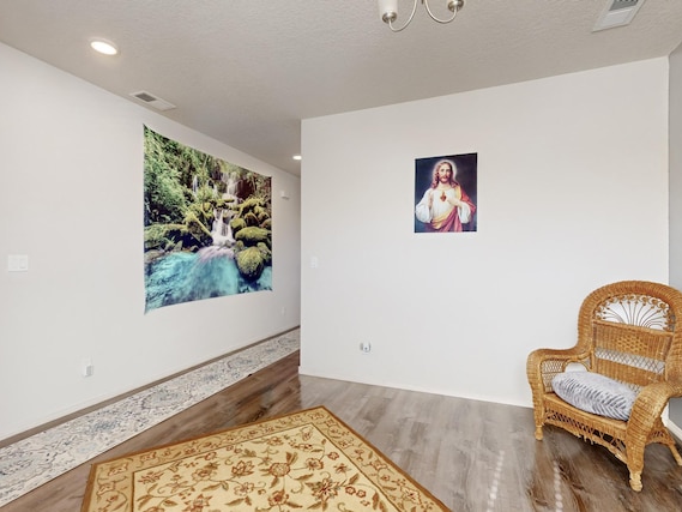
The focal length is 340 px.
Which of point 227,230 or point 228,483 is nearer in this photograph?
point 228,483

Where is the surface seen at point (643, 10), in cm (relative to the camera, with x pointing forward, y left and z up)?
(197, -177, 144)

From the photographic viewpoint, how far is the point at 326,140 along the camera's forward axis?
11.5ft

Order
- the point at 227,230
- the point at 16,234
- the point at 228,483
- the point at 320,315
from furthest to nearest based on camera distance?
the point at 227,230, the point at 320,315, the point at 16,234, the point at 228,483

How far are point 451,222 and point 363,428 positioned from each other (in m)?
1.85

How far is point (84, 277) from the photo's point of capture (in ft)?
9.26

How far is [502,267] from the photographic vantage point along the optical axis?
9.46 feet

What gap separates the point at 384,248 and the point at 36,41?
299 centimetres

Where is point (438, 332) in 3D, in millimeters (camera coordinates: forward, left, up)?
(3096, -890, -704)

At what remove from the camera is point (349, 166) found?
11.3ft

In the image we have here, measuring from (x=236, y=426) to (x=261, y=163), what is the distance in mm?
3605

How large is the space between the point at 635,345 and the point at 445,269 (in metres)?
1.41

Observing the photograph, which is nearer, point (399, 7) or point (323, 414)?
point (399, 7)

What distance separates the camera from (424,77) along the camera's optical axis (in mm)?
2705

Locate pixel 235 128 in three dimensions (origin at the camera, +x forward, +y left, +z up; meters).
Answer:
(3.77, 1.17, 1.41)

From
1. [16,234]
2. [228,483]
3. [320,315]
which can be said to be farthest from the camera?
[320,315]

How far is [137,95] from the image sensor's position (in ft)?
9.94

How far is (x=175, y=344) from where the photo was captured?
11.9 ft

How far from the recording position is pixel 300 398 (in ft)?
9.77

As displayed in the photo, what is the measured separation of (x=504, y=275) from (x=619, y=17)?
1.83 metres

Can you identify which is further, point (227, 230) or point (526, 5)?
point (227, 230)

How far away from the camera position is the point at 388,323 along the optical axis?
3.28 metres

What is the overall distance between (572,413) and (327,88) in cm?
298
